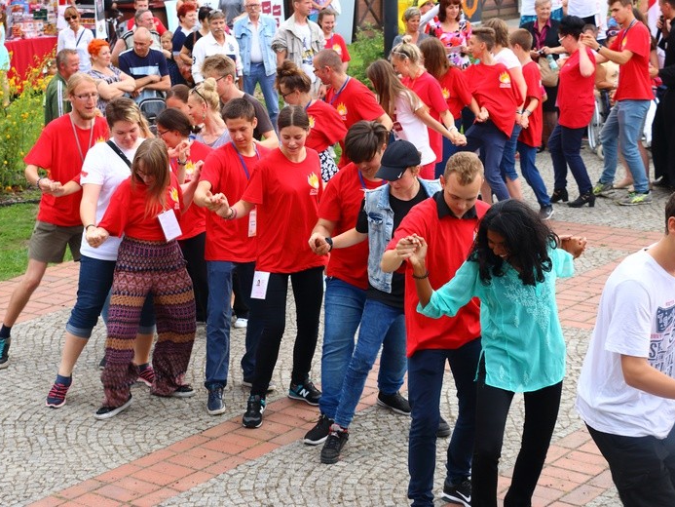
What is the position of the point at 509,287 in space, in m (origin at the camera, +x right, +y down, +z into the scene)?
(0.72, 0.14, 4.40)

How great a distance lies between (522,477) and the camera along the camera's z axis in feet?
15.0

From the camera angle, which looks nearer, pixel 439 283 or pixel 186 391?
pixel 439 283

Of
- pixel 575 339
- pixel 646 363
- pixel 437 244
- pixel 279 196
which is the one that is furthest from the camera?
pixel 575 339

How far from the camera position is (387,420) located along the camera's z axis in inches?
244

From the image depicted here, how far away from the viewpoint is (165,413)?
21.2 feet

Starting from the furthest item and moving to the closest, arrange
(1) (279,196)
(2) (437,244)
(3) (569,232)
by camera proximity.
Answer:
(3) (569,232)
(1) (279,196)
(2) (437,244)

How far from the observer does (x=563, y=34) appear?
11195 mm

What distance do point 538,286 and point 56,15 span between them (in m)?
16.5

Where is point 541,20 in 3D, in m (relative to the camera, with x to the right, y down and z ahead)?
(2.80, -3.20, 14.39)

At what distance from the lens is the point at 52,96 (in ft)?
33.2

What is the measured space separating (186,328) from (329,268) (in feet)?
3.73

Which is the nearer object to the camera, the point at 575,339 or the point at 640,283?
the point at 640,283

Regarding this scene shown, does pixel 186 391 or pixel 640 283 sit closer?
pixel 640 283

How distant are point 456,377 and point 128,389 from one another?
7.69ft

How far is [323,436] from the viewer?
588 centimetres

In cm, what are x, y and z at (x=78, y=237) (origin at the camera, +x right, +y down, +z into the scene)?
(-179, -11, 724)

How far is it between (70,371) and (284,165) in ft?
6.27

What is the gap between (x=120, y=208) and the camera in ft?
20.0

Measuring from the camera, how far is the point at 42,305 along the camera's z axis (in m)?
8.75

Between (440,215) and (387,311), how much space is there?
35.6 inches

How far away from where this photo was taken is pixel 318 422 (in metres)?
5.91

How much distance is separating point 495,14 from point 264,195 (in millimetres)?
22645
